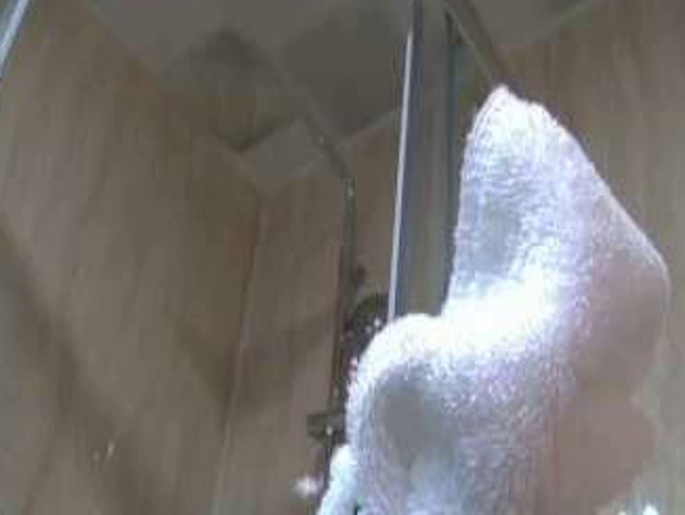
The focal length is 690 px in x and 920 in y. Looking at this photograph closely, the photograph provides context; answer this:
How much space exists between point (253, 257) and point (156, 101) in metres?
0.373

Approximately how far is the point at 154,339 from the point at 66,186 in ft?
0.990

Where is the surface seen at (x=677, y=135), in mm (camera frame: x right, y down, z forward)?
(602, -165, 1188)

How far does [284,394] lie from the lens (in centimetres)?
153.6

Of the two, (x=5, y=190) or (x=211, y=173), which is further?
(x=211, y=173)

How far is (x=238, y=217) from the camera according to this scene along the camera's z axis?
1.670m

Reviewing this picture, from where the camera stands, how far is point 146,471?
1.446m

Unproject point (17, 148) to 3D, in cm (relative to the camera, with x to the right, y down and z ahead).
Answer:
(-63.4, -15.9, 139.5)

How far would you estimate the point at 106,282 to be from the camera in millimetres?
1480

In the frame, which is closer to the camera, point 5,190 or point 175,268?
point 5,190

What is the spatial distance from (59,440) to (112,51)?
2.275 feet

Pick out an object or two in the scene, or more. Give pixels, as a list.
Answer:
- towel (507,343)

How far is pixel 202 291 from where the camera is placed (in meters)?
1.684

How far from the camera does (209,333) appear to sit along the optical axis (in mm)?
1664

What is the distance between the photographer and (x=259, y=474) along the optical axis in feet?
4.936

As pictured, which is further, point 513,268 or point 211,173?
point 211,173

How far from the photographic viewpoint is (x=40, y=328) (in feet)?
4.418

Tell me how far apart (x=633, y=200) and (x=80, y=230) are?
1.098 metres
